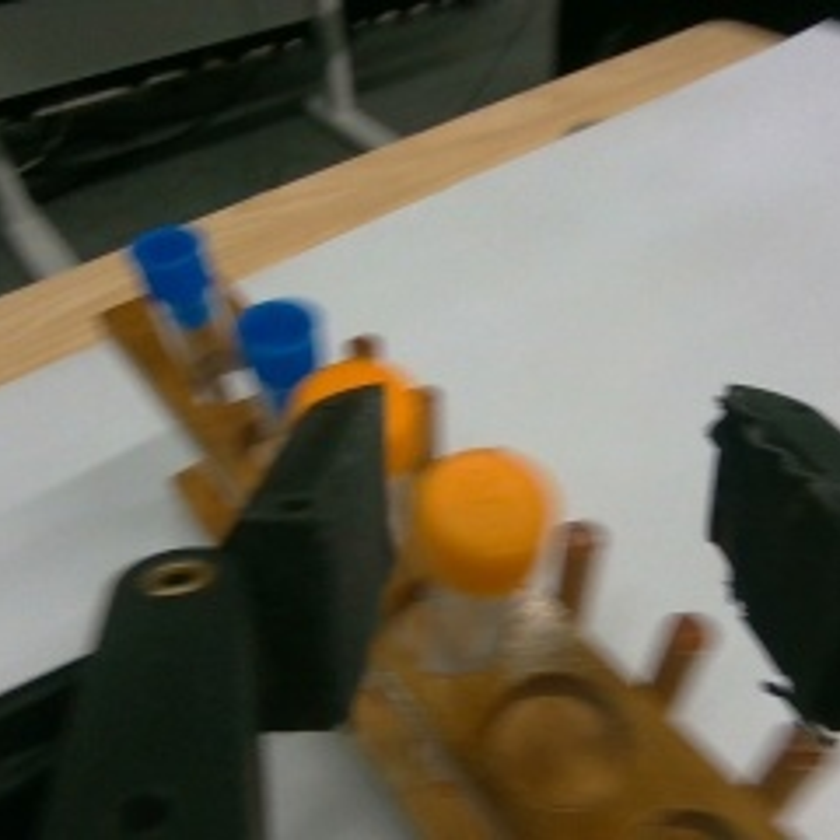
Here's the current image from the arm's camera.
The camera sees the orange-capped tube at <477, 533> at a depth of 4 in.
